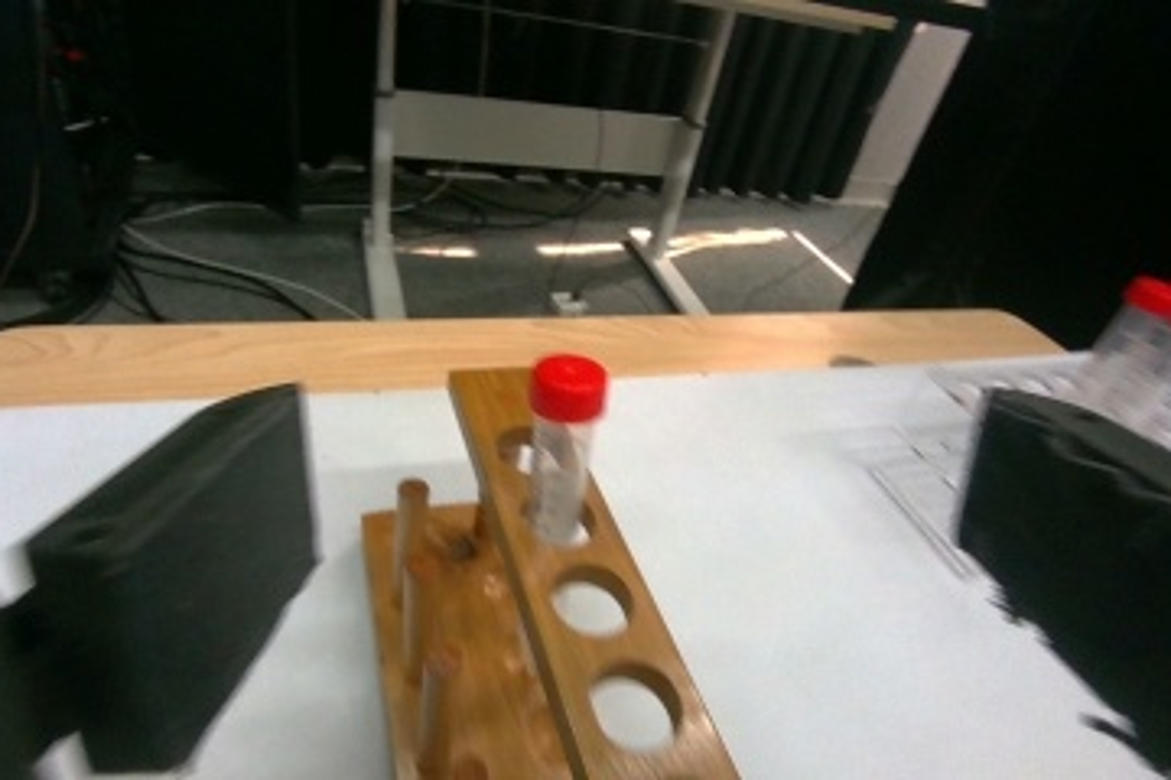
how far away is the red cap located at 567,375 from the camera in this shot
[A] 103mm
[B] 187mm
[B]

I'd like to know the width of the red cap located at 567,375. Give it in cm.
2.0cm

